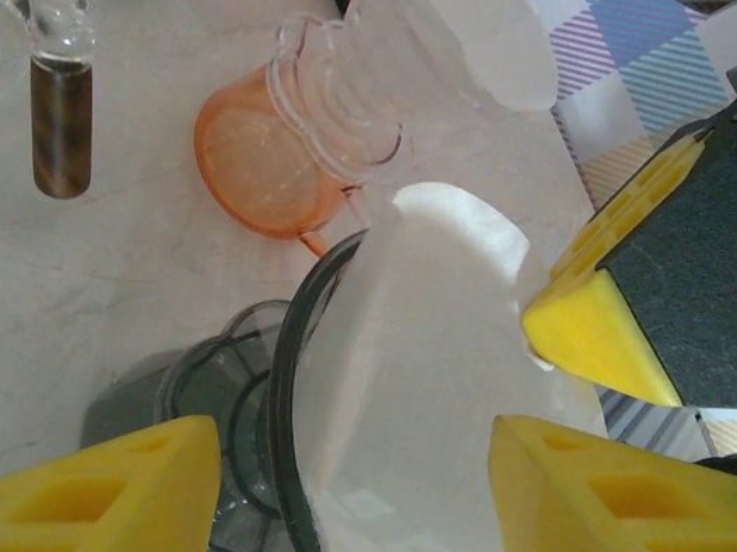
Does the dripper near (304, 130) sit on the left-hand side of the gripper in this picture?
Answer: yes
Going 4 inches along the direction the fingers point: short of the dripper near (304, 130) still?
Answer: yes
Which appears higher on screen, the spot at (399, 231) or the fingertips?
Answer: the spot at (399, 231)
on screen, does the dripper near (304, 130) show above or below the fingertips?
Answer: above
